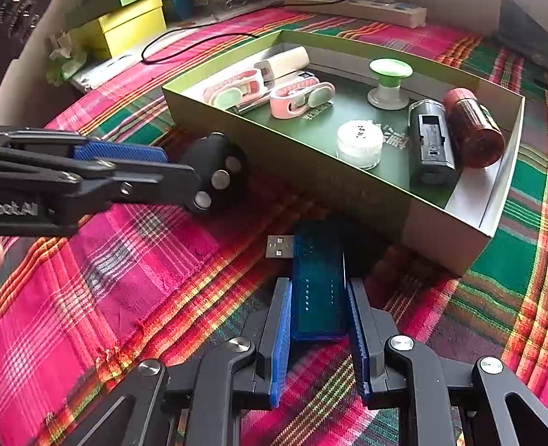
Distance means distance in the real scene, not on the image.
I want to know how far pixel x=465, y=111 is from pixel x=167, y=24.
~67.1 centimeters.
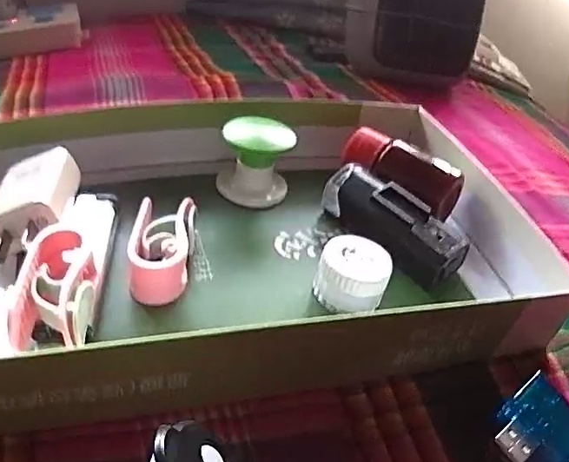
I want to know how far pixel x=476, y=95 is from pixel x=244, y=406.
~41.9 centimeters.
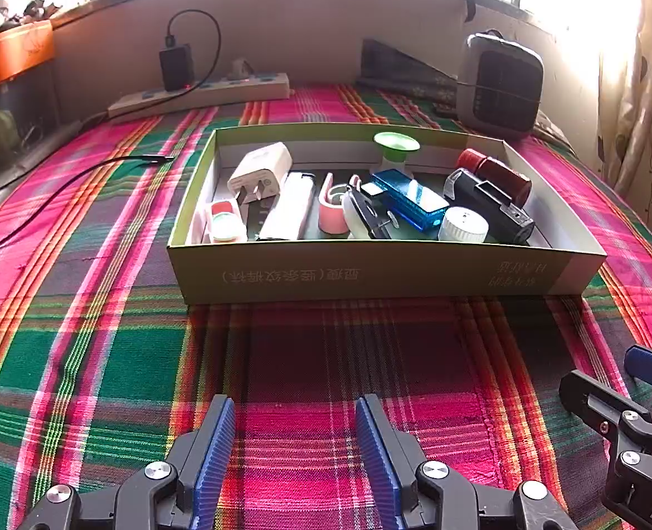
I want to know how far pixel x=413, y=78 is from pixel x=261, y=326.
~50.4 centimeters.
